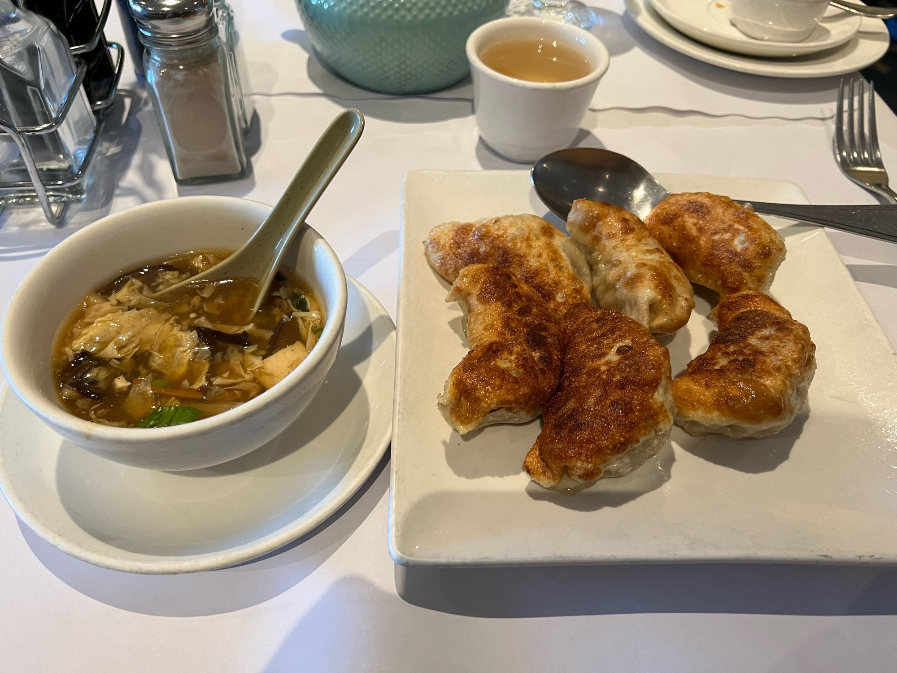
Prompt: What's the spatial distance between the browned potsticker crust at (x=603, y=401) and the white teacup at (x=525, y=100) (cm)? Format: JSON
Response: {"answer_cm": 17.9}

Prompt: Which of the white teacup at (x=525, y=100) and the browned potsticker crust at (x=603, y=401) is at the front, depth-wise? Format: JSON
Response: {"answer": "browned potsticker crust"}

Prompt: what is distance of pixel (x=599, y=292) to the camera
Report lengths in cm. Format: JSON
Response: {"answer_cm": 32.1}

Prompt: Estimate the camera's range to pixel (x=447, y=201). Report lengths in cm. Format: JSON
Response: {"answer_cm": 34.5}

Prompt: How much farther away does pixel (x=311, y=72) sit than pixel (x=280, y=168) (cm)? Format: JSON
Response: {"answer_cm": 6.7}

